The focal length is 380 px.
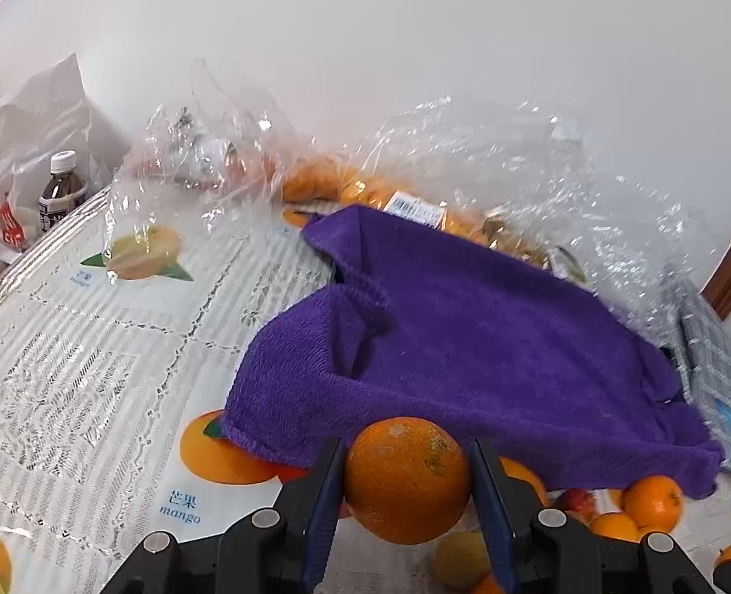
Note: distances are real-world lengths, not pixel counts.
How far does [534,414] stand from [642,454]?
79 millimetres

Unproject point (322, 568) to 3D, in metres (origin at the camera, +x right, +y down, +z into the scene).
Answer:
(-0.012, 0.061, 0.069)

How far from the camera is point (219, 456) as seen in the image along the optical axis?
0.462 ft

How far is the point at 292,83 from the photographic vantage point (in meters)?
0.413

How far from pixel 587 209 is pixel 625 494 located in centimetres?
32.5

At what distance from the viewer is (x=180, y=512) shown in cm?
11.5

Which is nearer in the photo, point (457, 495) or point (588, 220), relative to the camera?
point (457, 495)

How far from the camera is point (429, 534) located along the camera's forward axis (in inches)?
3.65

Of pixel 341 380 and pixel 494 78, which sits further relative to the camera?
pixel 494 78

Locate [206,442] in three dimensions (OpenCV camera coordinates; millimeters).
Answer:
(-71, 60, 144)

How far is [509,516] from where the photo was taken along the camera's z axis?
0.068m

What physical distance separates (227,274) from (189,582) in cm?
21.3

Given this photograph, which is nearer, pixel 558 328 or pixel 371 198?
pixel 558 328

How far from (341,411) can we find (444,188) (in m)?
0.327

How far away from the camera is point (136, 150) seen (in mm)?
242

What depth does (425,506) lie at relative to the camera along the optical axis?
0.299ft

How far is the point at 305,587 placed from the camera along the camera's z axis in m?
0.058

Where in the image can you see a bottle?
[60,191]

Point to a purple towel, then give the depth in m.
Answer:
[474, 343], 0.259 m
